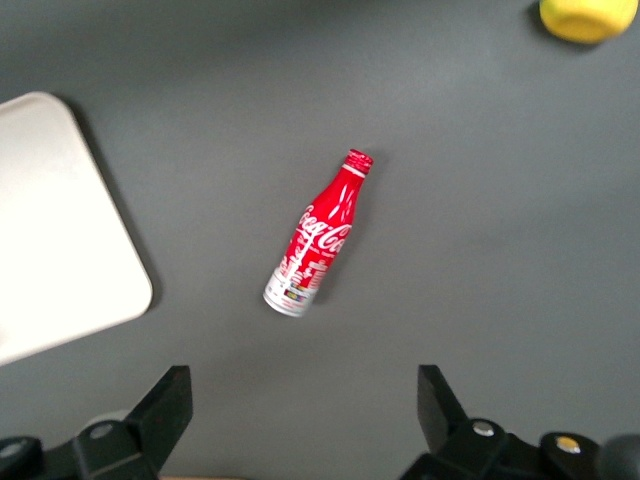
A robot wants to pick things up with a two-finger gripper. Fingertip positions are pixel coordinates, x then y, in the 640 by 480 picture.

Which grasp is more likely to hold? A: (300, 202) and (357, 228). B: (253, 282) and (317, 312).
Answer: A

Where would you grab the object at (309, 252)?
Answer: [[291, 217], [349, 247]]

